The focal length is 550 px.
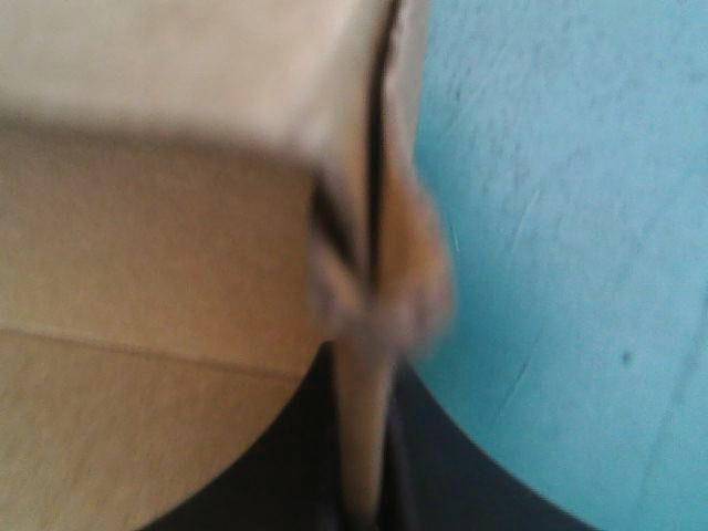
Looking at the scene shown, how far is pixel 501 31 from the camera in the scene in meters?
0.20

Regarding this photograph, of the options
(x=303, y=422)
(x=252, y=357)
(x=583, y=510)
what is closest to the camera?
(x=303, y=422)

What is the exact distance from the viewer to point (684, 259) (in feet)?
0.64

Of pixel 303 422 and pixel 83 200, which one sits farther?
pixel 83 200

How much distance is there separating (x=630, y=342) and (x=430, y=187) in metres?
0.09

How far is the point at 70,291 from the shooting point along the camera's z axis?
0.590ft

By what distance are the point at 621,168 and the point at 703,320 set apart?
0.198 feet

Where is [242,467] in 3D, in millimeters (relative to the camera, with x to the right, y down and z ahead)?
(-15, 30, 73)

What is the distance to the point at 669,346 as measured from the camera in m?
0.20

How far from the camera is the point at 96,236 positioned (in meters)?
0.18

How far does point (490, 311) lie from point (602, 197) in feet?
0.19

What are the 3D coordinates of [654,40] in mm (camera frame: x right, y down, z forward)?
(106, -70, 194)

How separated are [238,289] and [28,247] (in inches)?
2.78

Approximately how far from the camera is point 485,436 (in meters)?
0.21

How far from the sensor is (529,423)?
20.7 cm

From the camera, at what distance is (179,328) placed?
0.18 m

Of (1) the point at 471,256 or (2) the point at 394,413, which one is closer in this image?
(2) the point at 394,413

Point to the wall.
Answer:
(361,221)
